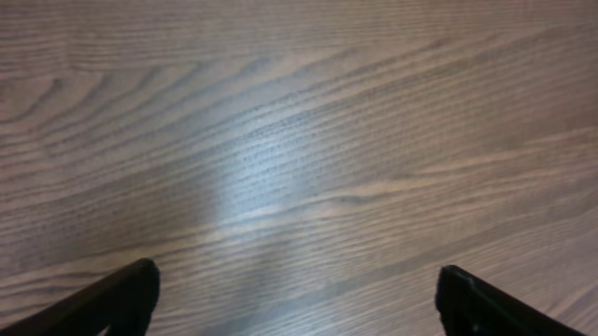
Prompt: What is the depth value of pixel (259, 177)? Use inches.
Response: Around 9.3 in

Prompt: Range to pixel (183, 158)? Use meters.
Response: Around 0.221 m

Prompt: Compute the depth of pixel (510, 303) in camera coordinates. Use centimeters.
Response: Around 6.7 cm

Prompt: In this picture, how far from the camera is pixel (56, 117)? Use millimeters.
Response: Around 201 mm

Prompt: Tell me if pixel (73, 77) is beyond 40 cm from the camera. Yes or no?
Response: No

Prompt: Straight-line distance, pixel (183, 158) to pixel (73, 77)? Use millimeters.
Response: Around 91 mm

